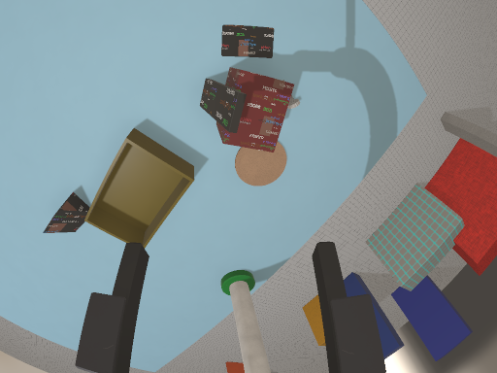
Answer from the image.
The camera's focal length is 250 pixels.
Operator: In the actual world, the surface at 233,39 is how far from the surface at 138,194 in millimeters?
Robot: About 327 mm.
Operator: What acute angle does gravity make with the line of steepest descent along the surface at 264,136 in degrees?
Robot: About 90°.
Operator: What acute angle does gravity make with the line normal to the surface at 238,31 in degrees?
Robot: About 0°.
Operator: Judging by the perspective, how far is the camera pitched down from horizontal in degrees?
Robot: About 58°.
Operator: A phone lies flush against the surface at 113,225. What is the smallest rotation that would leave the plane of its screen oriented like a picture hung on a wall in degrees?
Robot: About 0°.
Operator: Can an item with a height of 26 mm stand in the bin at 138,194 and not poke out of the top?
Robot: Yep.
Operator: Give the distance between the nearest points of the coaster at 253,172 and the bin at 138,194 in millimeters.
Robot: About 76 mm.
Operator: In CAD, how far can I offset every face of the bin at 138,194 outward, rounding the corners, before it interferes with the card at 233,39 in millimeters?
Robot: About 184 mm.
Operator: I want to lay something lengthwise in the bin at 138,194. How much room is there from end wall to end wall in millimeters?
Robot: About 178 mm.
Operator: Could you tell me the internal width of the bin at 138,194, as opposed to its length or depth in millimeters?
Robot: About 120 mm.
